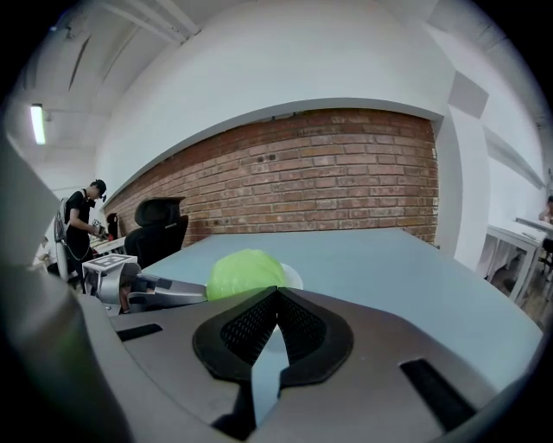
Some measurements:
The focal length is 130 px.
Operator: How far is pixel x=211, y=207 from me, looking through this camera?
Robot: That's 83.9 cm.
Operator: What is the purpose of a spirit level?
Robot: A spirit level is used to check whether a surface is perfectly horizontal or vertical.
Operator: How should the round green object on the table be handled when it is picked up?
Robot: It should be grasped gently around its sides so that it is neither crushed nor allowed to roll away.
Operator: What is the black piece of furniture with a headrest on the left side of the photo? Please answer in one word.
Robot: Chair
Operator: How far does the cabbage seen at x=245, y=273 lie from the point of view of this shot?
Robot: Around 12.1 cm.
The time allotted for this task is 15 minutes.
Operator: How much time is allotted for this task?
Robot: 15 minutes
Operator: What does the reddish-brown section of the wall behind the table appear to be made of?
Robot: It appears to be made of bricks joined with mortar.
